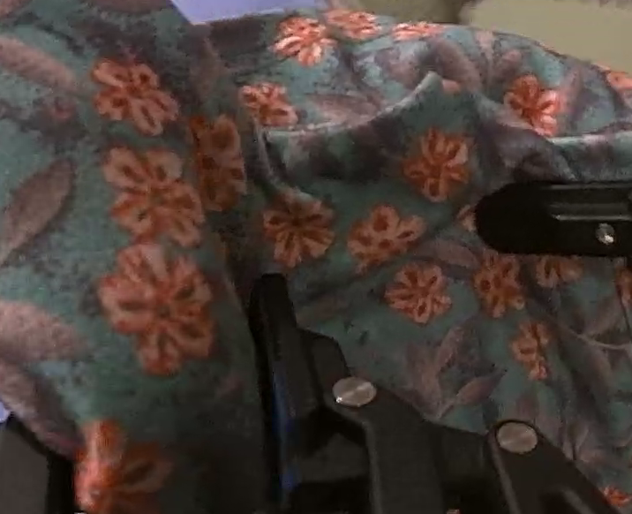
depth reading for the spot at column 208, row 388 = 3.1 inches.
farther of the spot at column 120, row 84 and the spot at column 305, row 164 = The spot at column 305, row 164.
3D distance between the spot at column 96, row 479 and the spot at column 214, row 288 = 1.4 inches.
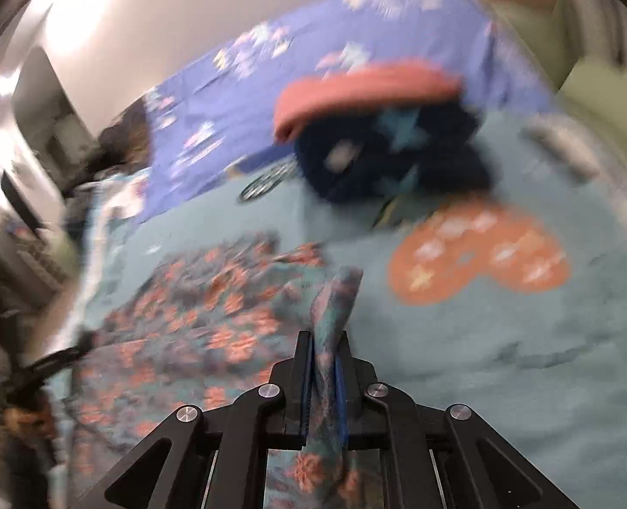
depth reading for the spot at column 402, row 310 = 6.6 inches.
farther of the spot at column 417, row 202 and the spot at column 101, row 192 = The spot at column 101, row 192.
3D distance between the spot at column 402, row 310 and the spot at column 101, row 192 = 54.7 inches.
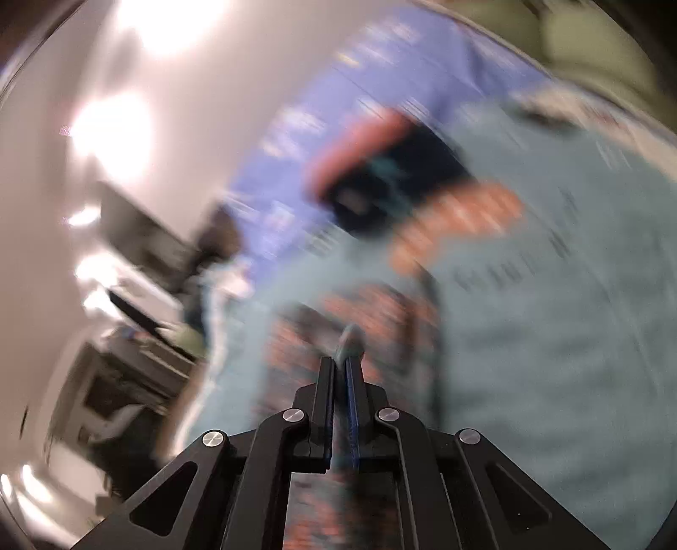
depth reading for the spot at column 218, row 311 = 50.6 inches.
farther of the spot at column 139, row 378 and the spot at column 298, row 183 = The spot at column 139, row 378.
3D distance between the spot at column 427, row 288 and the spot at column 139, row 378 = 206.3 inches.
